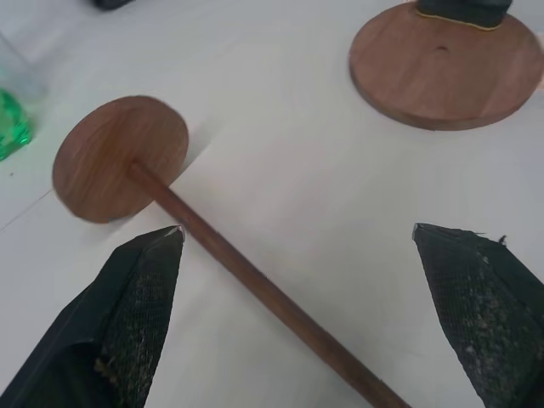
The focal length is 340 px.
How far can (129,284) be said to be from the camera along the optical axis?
6.6 cm

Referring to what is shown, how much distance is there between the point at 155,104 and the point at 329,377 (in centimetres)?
18.4

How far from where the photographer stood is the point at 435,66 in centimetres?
25.8

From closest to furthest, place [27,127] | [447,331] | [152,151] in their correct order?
[447,331] → [152,151] → [27,127]

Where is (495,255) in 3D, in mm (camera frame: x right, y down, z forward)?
(49, 11, 72)

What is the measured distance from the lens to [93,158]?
19.5cm

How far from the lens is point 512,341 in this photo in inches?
2.48

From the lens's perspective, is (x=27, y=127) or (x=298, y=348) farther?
(x=27, y=127)

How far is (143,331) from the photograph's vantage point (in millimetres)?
72

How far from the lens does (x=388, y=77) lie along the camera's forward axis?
260 millimetres

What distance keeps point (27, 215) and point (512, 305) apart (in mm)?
321

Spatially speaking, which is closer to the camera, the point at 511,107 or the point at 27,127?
the point at 511,107

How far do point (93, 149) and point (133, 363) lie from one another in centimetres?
15.9

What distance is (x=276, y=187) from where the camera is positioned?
242mm

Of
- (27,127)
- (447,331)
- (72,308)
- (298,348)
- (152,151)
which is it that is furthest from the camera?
(27,127)

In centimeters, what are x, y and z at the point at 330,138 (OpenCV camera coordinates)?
(4.5, -5.1, 25.5)

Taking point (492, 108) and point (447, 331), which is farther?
point (492, 108)

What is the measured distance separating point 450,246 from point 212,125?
0.754 ft

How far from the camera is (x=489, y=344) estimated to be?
6.9cm

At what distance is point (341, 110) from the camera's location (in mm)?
267

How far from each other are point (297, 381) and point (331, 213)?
103 mm

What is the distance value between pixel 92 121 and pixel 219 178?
0.09 m

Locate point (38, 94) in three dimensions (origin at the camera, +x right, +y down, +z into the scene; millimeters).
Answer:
(-237, -114, 337)
